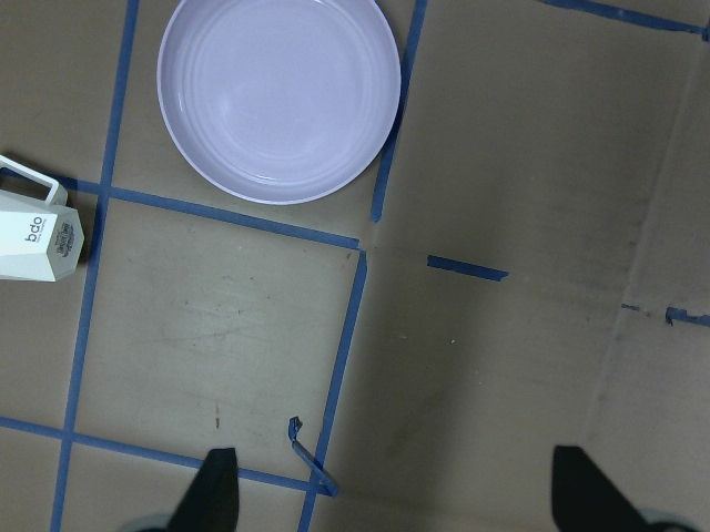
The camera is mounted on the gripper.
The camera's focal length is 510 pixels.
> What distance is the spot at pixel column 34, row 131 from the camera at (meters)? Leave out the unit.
0.453
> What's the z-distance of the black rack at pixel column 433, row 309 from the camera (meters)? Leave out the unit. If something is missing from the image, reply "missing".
missing
